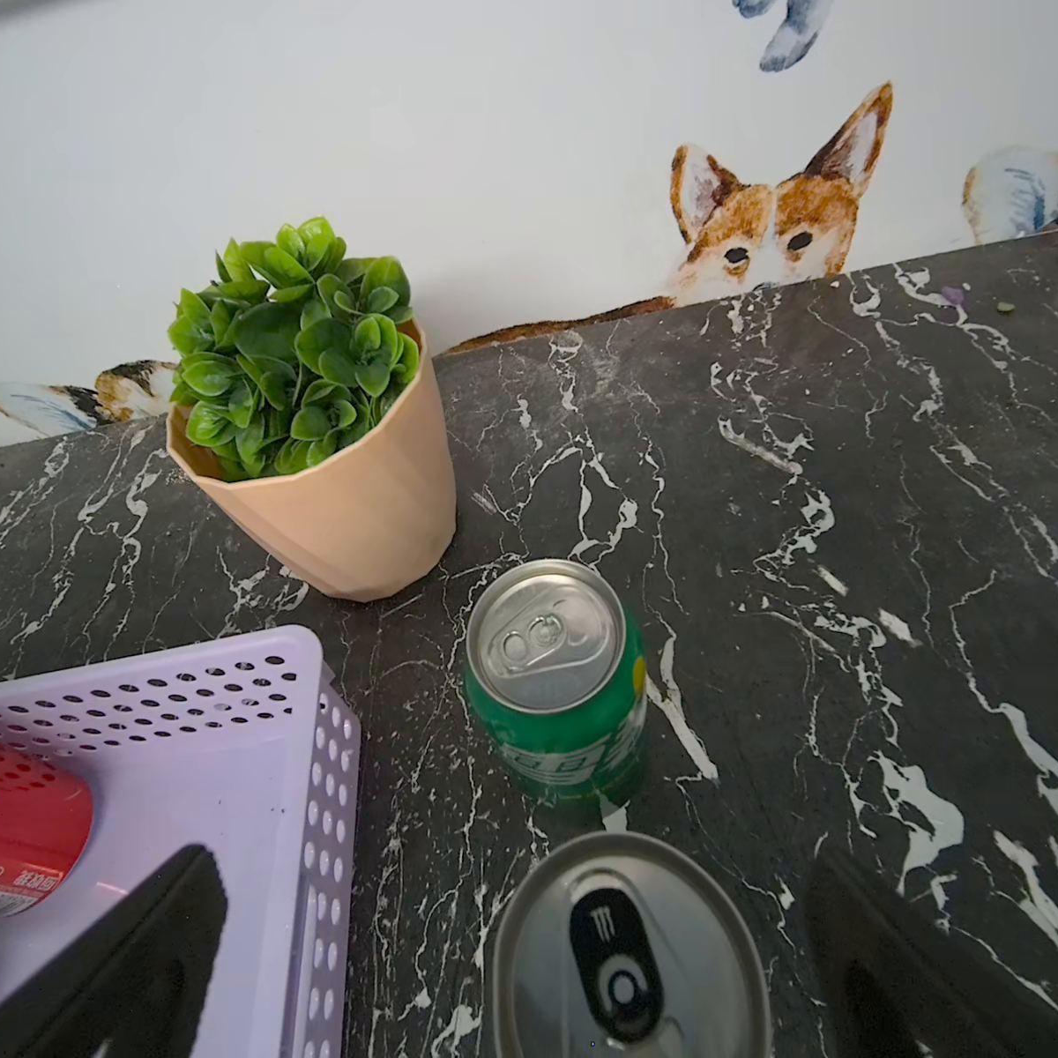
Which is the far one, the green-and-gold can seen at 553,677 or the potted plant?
potted plant
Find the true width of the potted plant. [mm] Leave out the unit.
134
